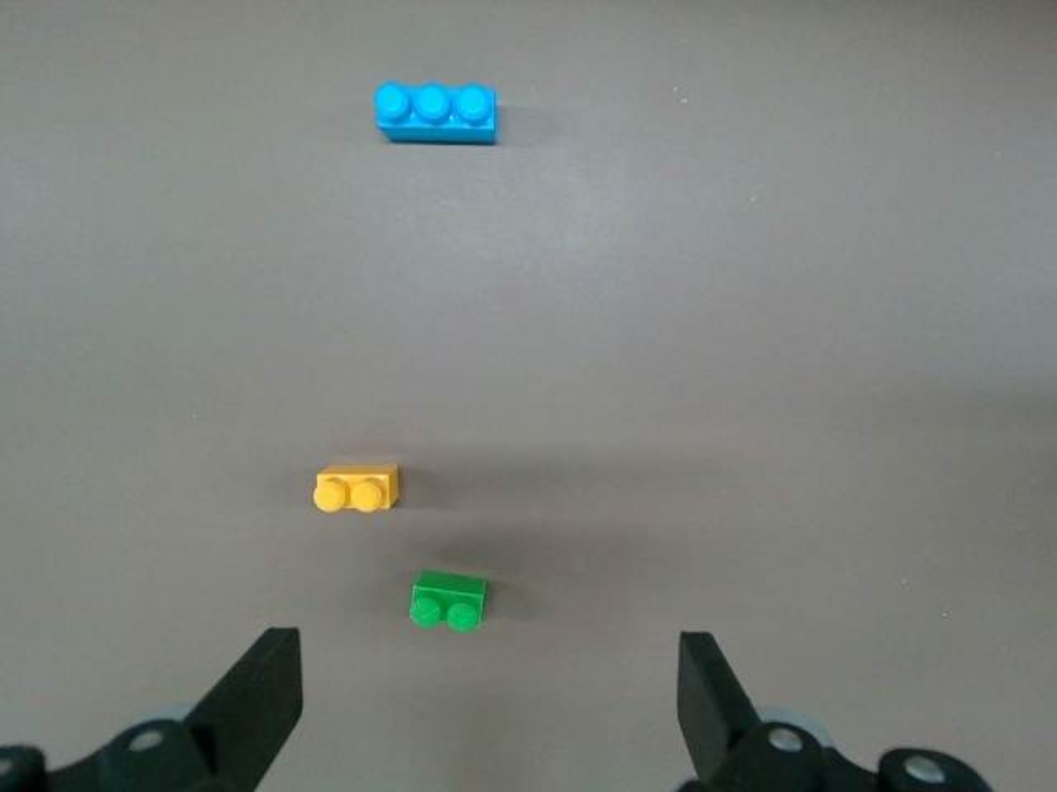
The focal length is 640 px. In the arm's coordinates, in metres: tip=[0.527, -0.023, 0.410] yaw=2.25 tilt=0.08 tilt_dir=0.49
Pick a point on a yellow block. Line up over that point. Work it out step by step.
Yellow block: pixel (369, 487)
Going straight down, the gripper lands at: (529, 396)
Offset right in the picture ~ -0.132 m
Offset up in the picture ~ -0.065 m
Picture right, in the arm's axes = (cos(yaw), sin(yaw)) = (cos(2.25), sin(2.25)) = (-0.628, 0.778)
Picture up, in the arm's axes = (-sin(yaw), cos(yaw)) = (-0.778, -0.628)
Move = offset right * picture right + offset up * picture up = -0.132 * (-0.628, 0.778) + (-0.065) * (-0.778, -0.628) = (0.133, -0.062) m
New position = tip + move = (0.527, -0.023) + (0.133, -0.062) = (0.660, -0.085) m
Distance to move = sqrt(0.133**2 + (-0.062)**2) = 0.147 m
Lined up before moving (within 0.02 m)? 0.147 >= 0.02, so no
